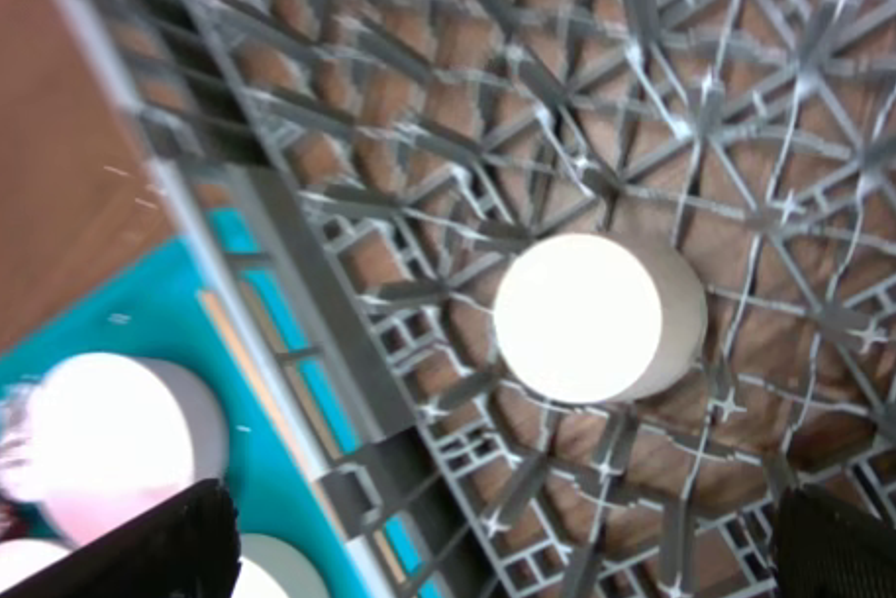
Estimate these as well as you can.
### how far is the white bowl at (126,420) off the gripper centerline, left or right in centimetres? Round it.
It's 22 centimetres to the left.

### How far does the hand need to go straight ahead to be even with the white bowl at (126,420) in centimetres? Round it.
Around 23 centimetres forward.

